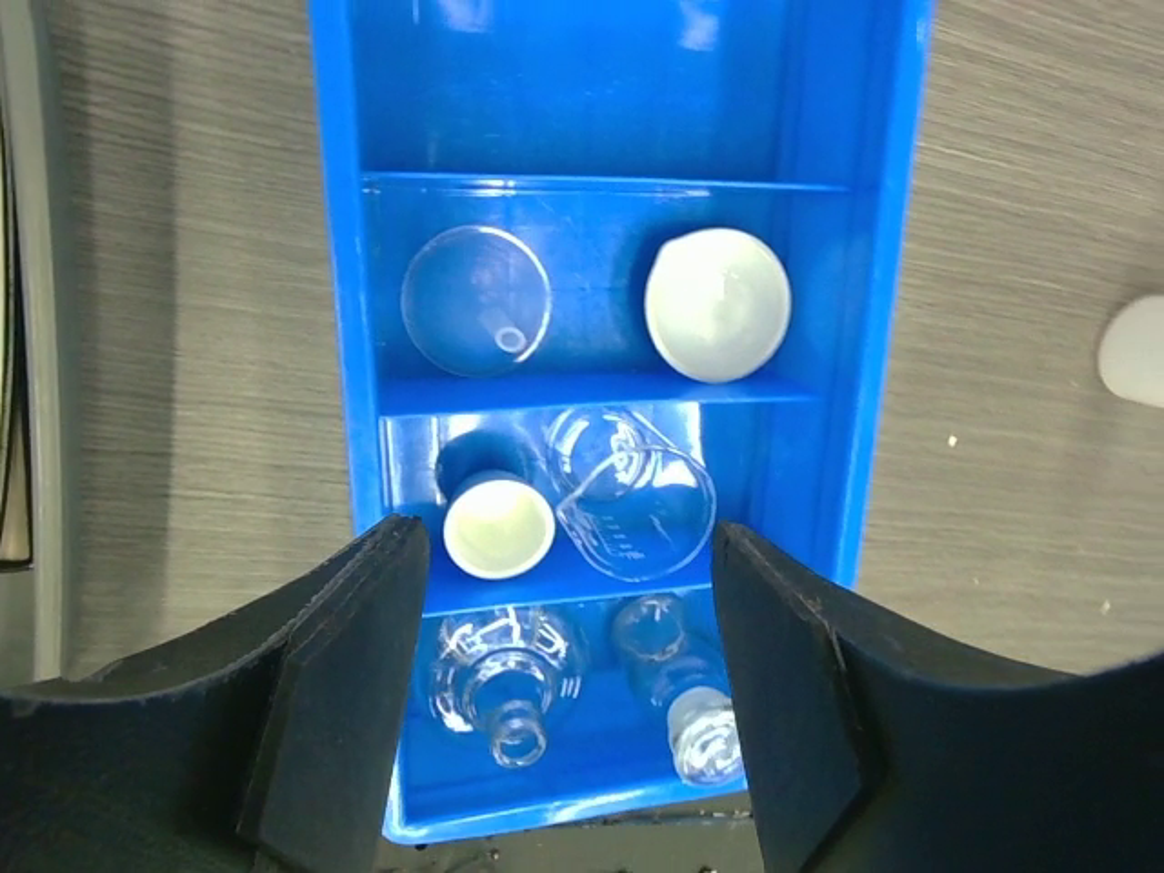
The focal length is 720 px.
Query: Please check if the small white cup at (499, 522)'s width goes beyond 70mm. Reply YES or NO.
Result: NO
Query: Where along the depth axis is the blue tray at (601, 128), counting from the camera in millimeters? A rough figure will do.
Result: approximately 301mm
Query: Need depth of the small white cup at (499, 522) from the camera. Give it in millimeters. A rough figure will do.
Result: approximately 301mm
